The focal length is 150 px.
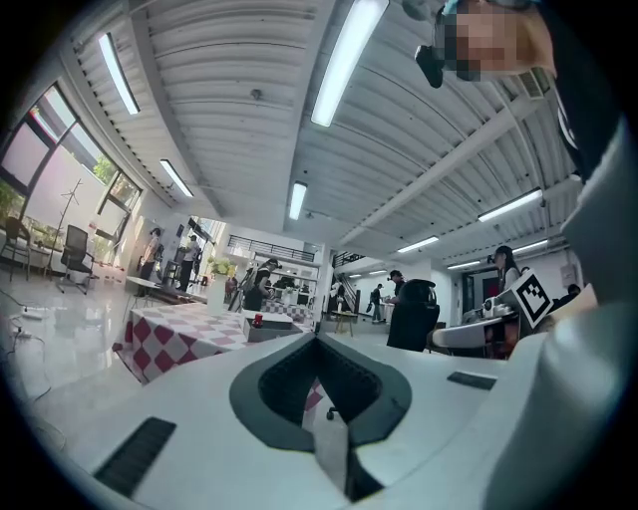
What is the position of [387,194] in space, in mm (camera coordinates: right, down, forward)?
(1237, -1105, 2553)

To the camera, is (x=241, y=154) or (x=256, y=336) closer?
(x=256, y=336)

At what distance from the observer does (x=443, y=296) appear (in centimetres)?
455.2

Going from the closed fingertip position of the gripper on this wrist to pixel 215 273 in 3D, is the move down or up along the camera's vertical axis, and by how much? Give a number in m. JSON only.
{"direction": "down", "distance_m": 0.062}

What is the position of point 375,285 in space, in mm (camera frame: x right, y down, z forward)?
(2005, 1145, 5265)

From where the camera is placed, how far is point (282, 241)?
571.4 cm

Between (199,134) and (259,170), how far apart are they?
119.1cm

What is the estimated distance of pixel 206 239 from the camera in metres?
5.117

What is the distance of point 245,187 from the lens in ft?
9.550

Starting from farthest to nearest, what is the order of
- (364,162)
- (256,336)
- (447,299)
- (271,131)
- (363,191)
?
1. (447,299)
2. (363,191)
3. (364,162)
4. (271,131)
5. (256,336)

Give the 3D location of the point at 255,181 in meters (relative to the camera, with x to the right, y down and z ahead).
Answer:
(-1.297, -1.455, 2.715)

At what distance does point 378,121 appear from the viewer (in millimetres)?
1347

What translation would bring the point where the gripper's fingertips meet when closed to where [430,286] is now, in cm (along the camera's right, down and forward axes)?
(71.8, 16.1, 74.9)

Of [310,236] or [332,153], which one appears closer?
[332,153]

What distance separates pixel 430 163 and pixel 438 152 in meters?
0.215

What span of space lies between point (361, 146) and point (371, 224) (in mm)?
1894

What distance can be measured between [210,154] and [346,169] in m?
2.386

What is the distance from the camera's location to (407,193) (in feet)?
7.331

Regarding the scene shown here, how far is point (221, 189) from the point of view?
2.800 m

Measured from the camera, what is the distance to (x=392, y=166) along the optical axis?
194.4 centimetres

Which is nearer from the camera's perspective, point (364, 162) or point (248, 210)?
point (364, 162)

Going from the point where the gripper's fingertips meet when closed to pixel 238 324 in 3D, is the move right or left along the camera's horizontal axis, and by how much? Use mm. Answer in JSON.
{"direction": "left", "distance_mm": 434}

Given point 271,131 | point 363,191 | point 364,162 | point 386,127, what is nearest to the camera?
point 386,127

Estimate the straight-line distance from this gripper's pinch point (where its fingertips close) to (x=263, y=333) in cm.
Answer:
54.5

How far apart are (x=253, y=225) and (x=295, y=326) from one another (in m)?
4.358

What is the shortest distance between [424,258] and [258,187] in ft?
18.669

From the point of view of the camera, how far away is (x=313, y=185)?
2683 mm
